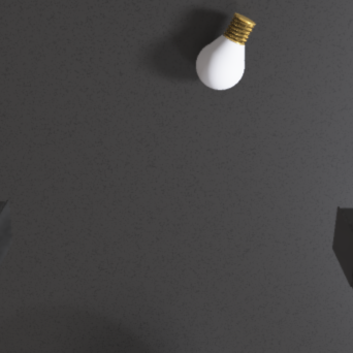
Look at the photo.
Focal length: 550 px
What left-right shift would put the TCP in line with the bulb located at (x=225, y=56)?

right 0.028 m

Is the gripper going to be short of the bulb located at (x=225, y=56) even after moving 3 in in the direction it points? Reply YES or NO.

YES

